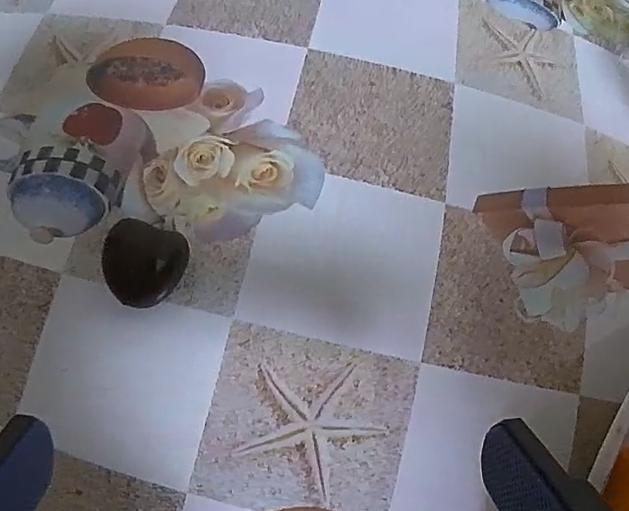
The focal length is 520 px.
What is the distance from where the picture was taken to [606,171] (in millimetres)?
208

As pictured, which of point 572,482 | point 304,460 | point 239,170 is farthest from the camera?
point 239,170

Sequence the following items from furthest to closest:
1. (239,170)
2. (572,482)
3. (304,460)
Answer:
(239,170), (304,460), (572,482)

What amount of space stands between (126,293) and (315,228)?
7.0 centimetres

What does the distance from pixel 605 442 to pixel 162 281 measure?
0.150m

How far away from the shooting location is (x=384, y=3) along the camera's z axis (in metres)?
0.227

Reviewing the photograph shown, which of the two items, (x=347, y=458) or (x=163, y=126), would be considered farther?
(x=163, y=126)

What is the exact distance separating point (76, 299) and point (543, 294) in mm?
173

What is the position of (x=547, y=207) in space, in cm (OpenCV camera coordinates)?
(9.6, -2.0, 19.7)

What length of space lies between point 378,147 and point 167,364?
11.3 cm

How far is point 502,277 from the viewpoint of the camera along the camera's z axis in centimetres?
18.6

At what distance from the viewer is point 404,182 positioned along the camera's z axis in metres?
0.195

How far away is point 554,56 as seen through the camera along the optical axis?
0.227 meters

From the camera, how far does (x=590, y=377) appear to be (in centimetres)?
17.6

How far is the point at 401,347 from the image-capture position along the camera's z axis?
17.5 centimetres

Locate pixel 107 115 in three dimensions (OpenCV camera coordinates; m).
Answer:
(-0.084, -0.058, 0.195)

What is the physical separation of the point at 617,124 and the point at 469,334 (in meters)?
0.138

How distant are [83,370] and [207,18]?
16.2 centimetres

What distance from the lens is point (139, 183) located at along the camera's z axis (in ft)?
0.610

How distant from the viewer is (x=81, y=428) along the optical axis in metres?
0.155

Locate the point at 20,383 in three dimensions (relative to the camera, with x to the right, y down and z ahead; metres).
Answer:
(-0.103, 0.045, 0.158)

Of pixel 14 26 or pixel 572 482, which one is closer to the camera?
pixel 572 482

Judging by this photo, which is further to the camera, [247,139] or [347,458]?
[247,139]
